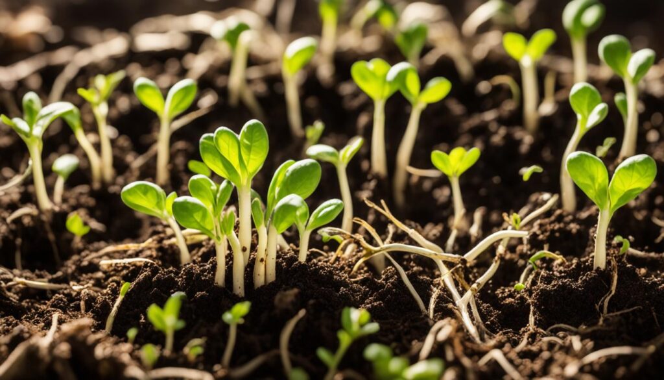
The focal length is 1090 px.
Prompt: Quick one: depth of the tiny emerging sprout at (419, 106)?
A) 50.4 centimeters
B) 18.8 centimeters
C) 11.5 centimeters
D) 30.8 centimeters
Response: D)

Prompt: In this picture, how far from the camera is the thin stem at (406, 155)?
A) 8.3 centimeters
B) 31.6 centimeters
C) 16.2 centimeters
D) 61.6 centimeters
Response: B)

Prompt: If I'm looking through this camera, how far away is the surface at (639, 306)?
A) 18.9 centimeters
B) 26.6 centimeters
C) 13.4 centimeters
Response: B)

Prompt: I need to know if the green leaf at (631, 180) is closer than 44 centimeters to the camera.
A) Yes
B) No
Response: A)

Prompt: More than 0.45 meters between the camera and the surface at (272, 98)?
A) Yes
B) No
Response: B)

